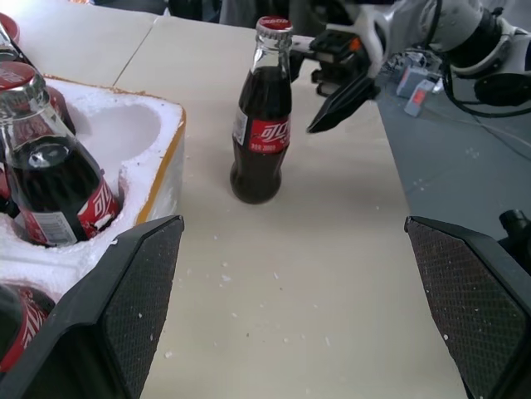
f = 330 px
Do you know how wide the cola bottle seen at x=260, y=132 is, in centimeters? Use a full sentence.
To grasp the cola bottle seen at x=260, y=132, the gripper must open about 4.4 centimeters.
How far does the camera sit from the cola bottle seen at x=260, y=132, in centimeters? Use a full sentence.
From the viewpoint of this photo, the cola bottle seen at x=260, y=132 is 28.2 centimeters away.
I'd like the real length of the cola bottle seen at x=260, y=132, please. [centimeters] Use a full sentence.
The length of the cola bottle seen at x=260, y=132 is about 17.1 centimeters.
